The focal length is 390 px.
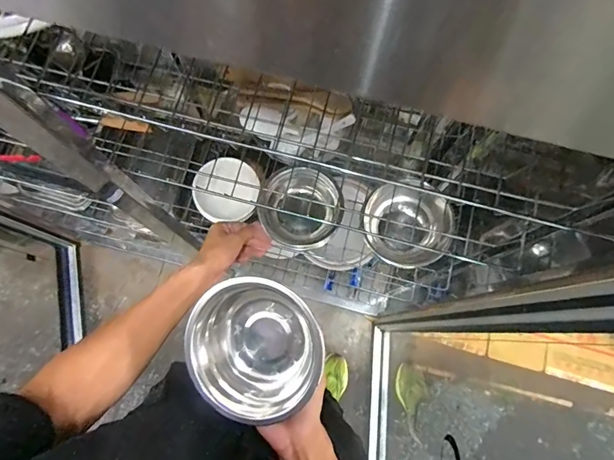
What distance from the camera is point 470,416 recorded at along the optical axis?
4.486 feet

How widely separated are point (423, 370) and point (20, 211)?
54.81 inches

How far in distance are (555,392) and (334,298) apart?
876 mm

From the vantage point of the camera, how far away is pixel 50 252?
129.2cm

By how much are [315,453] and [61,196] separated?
0.906 meters

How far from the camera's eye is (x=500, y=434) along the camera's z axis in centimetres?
134.3

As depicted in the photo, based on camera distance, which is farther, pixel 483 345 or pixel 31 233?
pixel 483 345

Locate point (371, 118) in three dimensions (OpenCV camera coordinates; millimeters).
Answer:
(124, -214, 748)

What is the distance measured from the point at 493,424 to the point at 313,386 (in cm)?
126.2

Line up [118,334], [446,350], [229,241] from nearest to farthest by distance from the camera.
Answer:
[118,334] → [229,241] → [446,350]

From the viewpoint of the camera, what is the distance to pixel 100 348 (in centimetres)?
43.9

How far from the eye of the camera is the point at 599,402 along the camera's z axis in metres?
1.355

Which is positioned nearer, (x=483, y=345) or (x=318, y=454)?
(x=318, y=454)

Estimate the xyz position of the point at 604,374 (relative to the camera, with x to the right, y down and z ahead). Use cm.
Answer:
(102.3, 49.8, 134.0)

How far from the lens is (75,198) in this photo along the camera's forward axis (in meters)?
1.003

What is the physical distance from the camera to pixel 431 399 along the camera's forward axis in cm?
136.5

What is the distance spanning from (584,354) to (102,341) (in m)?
1.535

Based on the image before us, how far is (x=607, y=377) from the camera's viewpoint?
4.398 ft

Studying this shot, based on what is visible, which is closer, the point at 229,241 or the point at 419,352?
the point at 229,241

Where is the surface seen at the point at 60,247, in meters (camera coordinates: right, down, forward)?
(-0.825, 0.060, 1.303)

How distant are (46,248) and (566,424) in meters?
1.860

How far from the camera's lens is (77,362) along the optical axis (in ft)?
1.389

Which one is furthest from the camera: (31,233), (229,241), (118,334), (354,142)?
(31,233)
